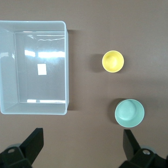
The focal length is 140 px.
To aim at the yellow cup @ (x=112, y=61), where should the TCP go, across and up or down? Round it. Right 9 centimetres, up 12 centimetres
